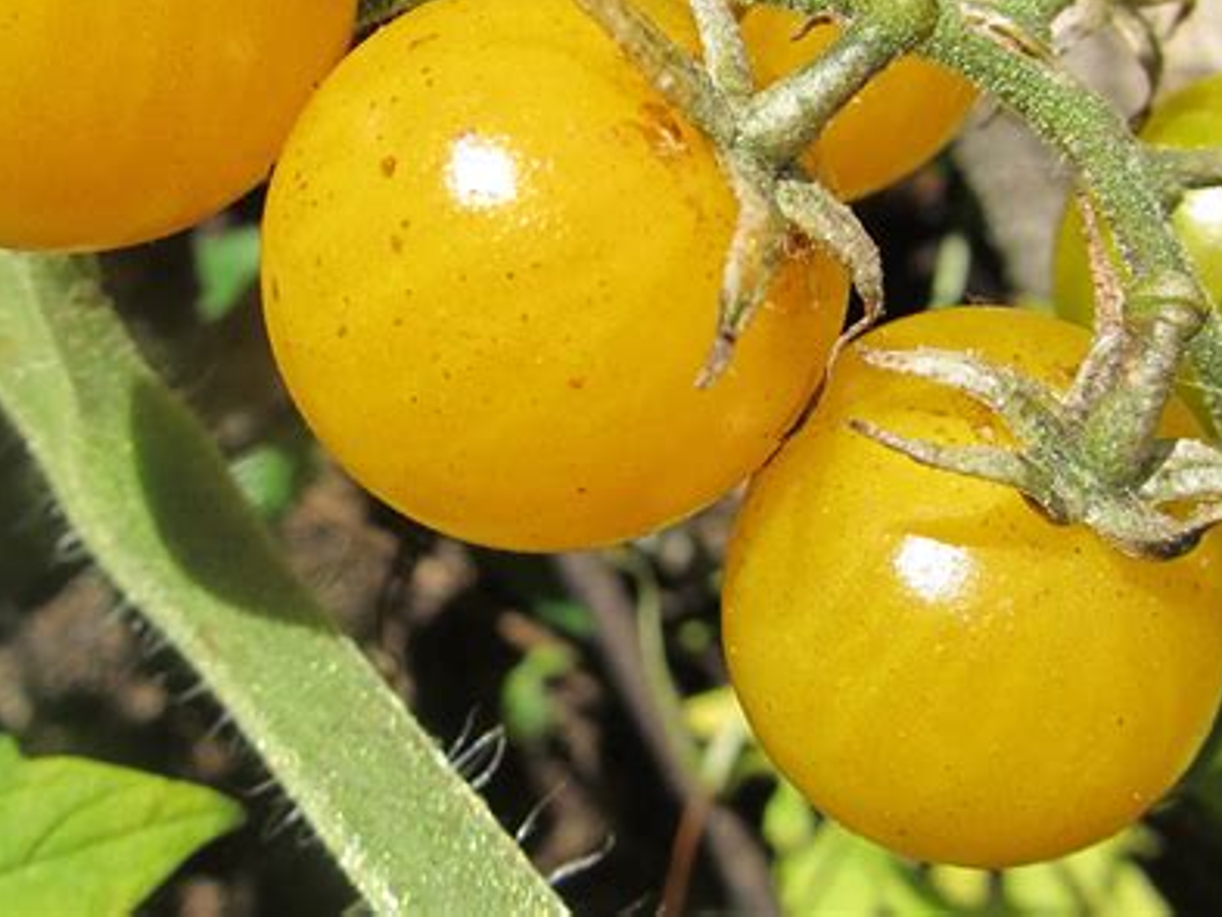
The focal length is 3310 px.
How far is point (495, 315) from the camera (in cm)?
11.9
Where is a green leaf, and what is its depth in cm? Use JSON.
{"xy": [225, 268], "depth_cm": 19.5}
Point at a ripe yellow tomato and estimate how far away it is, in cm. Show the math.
Location: (520, 281)
Opposite edges: (346, 63), (701, 505)
Size in pixels = √((701 - 346)² + (505 - 63)²) = 567 px
Actual size ≈ 2.1 cm
Distance from the camera = focal length · actual size / size in pixels = 3310 · 2.1 / 567 = 12.3 cm
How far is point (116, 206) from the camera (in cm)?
12.4
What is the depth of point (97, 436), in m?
0.155
